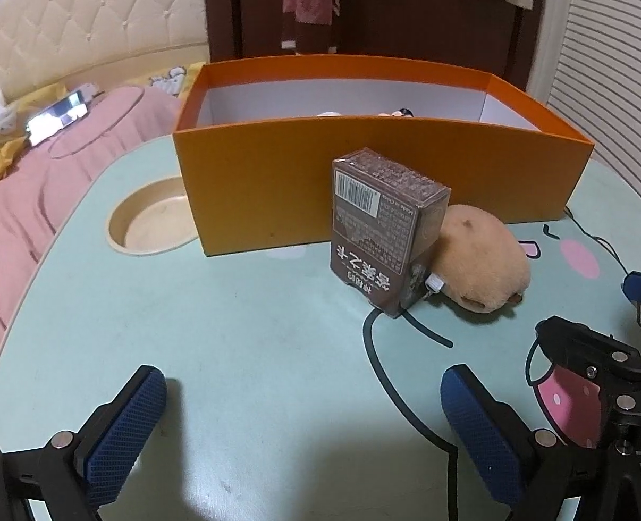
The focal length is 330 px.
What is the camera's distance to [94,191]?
20.5cm

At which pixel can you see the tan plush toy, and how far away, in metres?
(485, 266), 0.121 metres

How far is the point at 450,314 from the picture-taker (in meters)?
0.14

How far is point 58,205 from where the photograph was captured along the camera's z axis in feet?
1.02

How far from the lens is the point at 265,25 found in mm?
578

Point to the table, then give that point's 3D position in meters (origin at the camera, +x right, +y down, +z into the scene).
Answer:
(225, 338), at (-0.038, 0.031, 0.125)

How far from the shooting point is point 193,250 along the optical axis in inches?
6.31

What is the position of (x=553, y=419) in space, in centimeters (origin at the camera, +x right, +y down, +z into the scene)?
(9.8, 6.4, 9.9)

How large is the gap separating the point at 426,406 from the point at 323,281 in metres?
0.07

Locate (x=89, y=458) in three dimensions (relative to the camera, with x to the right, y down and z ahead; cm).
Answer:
(-5.5, 4.7, 5.3)

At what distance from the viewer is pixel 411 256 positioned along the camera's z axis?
4.41 inches

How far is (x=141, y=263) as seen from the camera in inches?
5.99

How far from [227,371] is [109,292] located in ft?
0.26

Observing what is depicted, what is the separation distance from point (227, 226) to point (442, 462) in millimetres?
131

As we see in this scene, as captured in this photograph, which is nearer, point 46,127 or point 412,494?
point 412,494

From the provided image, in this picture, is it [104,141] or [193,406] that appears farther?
[104,141]

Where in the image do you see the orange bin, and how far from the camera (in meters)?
(260,178), 0.131 meters

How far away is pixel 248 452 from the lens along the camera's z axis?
94mm

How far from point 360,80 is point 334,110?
0.106 ft

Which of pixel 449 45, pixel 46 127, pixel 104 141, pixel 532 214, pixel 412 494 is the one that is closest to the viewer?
pixel 412 494
